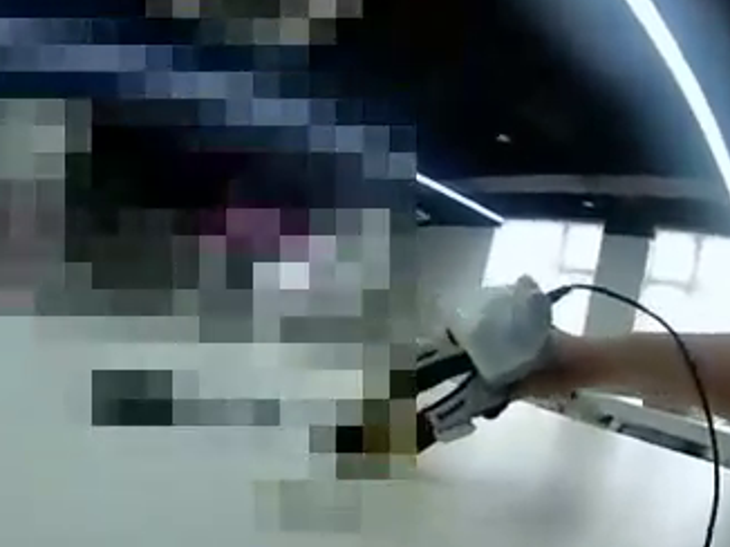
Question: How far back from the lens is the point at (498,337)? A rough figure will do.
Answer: 0.33 metres

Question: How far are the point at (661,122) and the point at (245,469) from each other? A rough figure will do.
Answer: 3.76 metres

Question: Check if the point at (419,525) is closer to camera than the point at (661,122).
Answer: yes

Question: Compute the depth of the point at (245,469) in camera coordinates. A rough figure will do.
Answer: 0.31 metres

